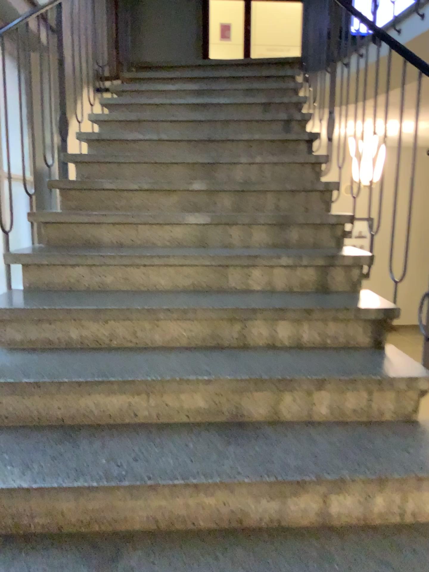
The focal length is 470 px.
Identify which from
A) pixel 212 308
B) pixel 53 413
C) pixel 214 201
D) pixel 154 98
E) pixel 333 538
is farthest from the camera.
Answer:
pixel 154 98

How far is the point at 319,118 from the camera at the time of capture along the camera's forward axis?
3.07 m

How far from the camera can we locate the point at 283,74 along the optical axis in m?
4.31

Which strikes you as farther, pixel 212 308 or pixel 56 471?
pixel 212 308

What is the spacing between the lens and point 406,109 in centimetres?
181

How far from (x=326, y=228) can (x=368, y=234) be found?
0.94 ft

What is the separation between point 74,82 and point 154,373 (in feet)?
8.02

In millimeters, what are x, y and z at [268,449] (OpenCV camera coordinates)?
(161, 502, 1397)

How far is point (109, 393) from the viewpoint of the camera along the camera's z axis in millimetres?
1529

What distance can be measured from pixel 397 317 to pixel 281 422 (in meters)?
0.68

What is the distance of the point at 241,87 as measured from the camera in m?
3.99

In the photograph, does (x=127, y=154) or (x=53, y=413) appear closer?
(x=53, y=413)

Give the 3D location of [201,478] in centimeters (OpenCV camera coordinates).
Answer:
(-3, 54, 129)

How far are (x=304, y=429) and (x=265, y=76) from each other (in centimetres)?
361

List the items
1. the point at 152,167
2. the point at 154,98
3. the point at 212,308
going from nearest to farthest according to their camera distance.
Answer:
the point at 212,308 → the point at 152,167 → the point at 154,98

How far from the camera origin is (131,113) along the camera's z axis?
3459 millimetres

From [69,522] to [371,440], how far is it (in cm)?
92

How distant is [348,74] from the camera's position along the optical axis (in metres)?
2.50

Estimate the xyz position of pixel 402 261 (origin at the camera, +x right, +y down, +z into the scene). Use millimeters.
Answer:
(749, -73, 1874)

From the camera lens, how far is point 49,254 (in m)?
2.11

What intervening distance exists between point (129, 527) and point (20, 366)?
0.65 m

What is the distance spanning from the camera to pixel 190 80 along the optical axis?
13.8ft
